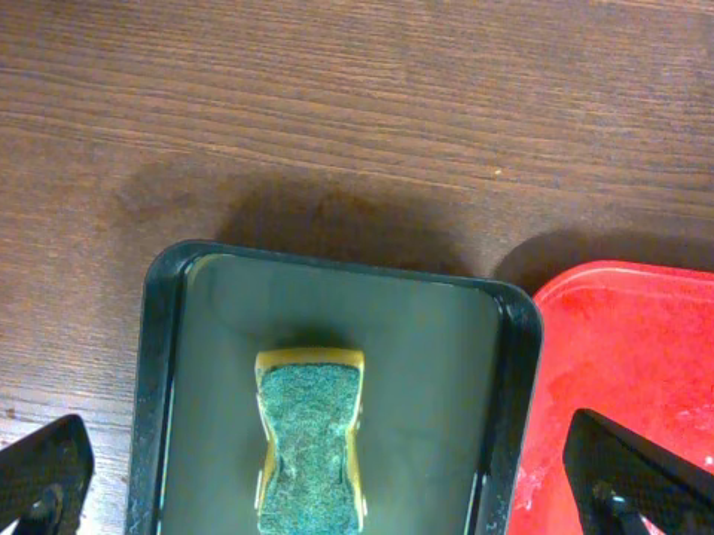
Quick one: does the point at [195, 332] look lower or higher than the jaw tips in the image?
Higher.

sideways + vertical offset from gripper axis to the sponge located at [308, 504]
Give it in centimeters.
1.1 centimeters to the left; 14.3 centimeters down.

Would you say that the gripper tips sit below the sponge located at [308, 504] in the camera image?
No.

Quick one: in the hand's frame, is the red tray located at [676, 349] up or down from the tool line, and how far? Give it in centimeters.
8.4 centimeters down.

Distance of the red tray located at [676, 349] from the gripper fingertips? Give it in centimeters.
25.5 centimeters.

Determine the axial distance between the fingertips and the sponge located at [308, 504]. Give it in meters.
0.096 meters.

